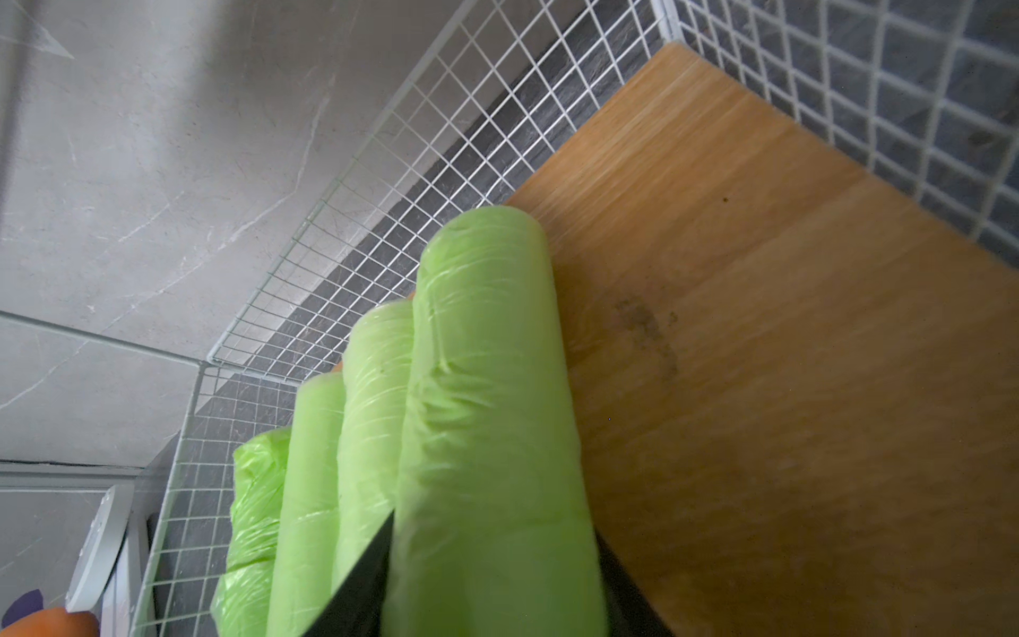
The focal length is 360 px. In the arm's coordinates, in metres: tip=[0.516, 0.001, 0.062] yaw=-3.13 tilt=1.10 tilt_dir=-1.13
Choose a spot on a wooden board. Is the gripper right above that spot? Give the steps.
Wooden board: pixel (791, 330)
Where the gripper would land: (557, 522)
Error right in the picture ≈ 0.074 m
Error up in the picture ≈ 0.042 m
Picture right, in the arm's axes = (cos(yaw), sin(yaw)) = (cos(-3.13), sin(-3.13)) = (-1.000, -0.012)
Picture up, in the arm's axes = (-sin(yaw), cos(yaw)) = (0.012, -1.000)
Move = error right × picture right + error up × picture up = 0.074 × (-1.000, -0.012) + 0.042 × (0.012, -1.000) = (-0.073, -0.043) m
Target = tip + move = (0.516, 0.001) + (-0.073, -0.043) = (0.443, -0.042) m
Distance to move = √((-0.073)² + (-0.043)²) = 0.085 m
Lined up (within 0.02 m)? 0.085 ≥ 0.02, so no
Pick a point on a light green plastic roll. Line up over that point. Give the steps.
Light green plastic roll: pixel (493, 556)
Where the gripper would land: (557, 522)
Error right in the picture ≈ 0.018 m (measured parallel to the ground, though from here the point appears left of the landing spot)
Error up in the picture ≈ -0.004 m
Picture right, in the arm's axes = (cos(yaw), sin(yaw)) = (cos(-3.13), sin(-3.13)) = (-1.000, -0.012)
Picture up, in the arm's axes = (-sin(yaw), cos(yaw)) = (0.012, -1.000)
Move = error right × picture right + error up × picture up = 0.018 × (-1.000, -0.012) + (-0.004) × (0.012, -1.000) = (-0.018, 0.004) m
Target = tip + move = (0.516, 0.001) + (-0.018, 0.004) = (0.498, 0.005) m
Distance to move = √((-0.018)² + 0.004²) = 0.018 m
Lined up already (within 0.02 m)? 0.018 < 0.02, so yes
